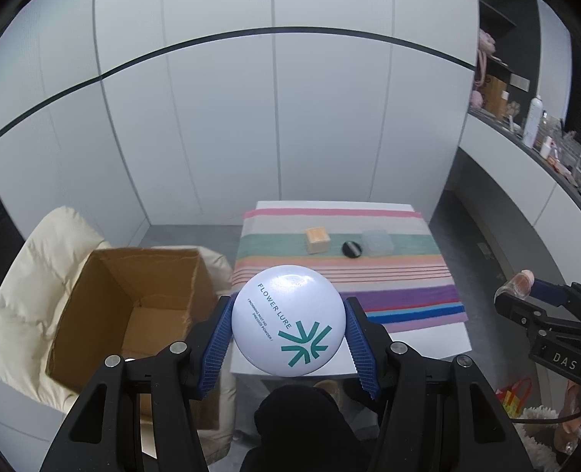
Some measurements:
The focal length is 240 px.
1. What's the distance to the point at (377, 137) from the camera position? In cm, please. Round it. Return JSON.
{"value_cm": 95}
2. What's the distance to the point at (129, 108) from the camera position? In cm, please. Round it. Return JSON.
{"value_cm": 84}
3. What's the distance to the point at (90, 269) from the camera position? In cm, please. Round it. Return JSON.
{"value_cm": 35}
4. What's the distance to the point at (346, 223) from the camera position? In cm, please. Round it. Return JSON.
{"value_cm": 69}
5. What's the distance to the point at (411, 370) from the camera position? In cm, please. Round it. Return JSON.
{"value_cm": 6}
